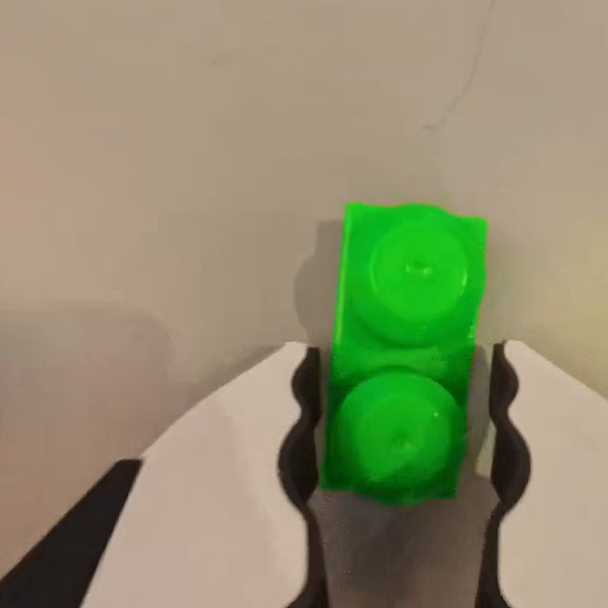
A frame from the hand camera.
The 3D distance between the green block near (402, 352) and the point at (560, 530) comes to 5.6 centimetres.
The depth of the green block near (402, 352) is 12.3 centimetres.
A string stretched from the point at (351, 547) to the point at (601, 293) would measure 9.2 centimetres.
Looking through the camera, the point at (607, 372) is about 14.5 centimetres away.
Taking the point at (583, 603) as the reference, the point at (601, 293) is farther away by 8.5 centimetres.
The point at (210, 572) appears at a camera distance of 7.3 centimetres.
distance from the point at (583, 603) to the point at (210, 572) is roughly 4.5 centimetres
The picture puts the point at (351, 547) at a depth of 14.9 centimetres.
